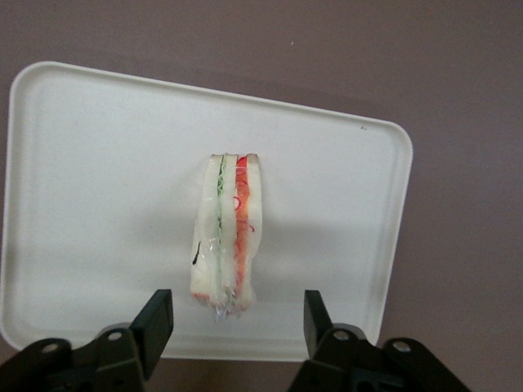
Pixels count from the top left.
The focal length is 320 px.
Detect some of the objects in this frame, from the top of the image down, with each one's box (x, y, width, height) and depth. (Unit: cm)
white plastic tray: [1, 62, 411, 299]; 29.5 cm
wrapped sandwich: [190, 154, 72, 165]; 25.6 cm

